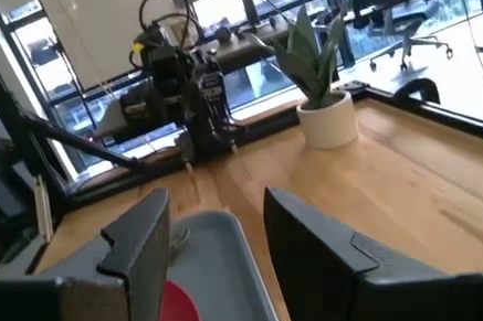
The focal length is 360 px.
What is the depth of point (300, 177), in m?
0.586
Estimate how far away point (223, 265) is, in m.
0.454
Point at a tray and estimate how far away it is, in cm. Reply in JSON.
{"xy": [214, 270], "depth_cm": 44.9}
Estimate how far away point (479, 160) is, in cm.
45.5
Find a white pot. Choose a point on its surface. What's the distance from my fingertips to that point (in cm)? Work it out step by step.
Where the fingertips would meet: at (223, 200), depth: about 10.9 cm
White pot: at (327, 124), depth: about 61.7 cm
Forward = object depth - fingertip depth = 61.7 - 10.9 = 50.8 cm
Right of the fingertips: about 23.0 cm
Down from the fingertips: about -4.5 cm
Straight-line distance = sqrt(forward^2 + right^2 + down^2) = sqrt(50.8^2 + 23.0^2 + (-4.5)^2) = 55.9 cm
